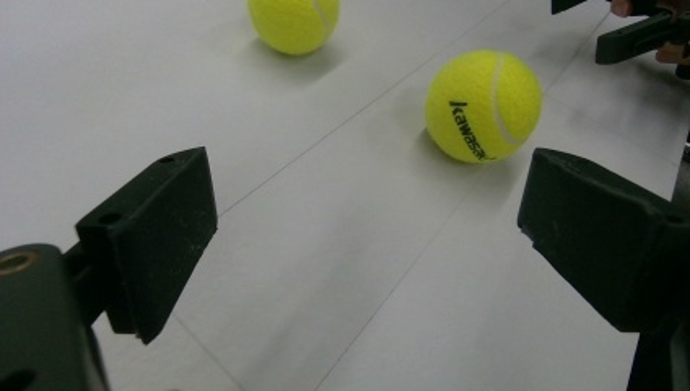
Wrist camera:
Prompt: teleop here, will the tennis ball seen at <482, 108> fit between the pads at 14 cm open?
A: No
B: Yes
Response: B

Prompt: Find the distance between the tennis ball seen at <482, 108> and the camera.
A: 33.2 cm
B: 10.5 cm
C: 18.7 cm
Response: C

